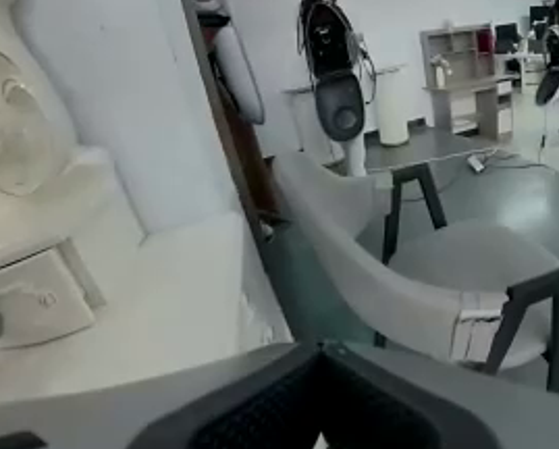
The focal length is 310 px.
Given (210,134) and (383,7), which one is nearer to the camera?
(210,134)

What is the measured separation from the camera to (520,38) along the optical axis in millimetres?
3793

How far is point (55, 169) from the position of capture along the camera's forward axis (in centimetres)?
31.5

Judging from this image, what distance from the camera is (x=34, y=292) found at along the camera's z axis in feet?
0.83

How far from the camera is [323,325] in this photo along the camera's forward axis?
123.9 cm

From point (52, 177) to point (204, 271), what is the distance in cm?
20.8

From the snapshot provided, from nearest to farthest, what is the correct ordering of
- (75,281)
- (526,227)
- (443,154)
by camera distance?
(75,281) → (526,227) → (443,154)

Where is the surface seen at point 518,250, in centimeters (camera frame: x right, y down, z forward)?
(54.3, 7.1, 60.1)

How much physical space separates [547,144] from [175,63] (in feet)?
11.76

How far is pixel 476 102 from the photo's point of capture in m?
3.05

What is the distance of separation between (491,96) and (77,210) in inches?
151.43

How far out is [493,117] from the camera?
2.90 m

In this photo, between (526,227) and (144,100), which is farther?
(526,227)

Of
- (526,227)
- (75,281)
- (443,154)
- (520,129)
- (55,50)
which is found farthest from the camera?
(520,129)

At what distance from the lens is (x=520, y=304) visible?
0.31m

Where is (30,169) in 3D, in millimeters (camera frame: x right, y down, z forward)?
(-289, -57, 313)

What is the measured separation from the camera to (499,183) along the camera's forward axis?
6.023ft

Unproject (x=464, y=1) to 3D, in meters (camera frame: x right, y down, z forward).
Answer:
(2.019, -2.472, 2.603)

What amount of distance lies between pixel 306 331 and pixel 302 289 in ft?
0.84

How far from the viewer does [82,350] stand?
0.24m

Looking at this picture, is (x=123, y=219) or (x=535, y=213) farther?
(x=535, y=213)

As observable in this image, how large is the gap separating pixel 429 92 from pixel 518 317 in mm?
3417

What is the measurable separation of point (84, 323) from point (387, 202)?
27.21 inches
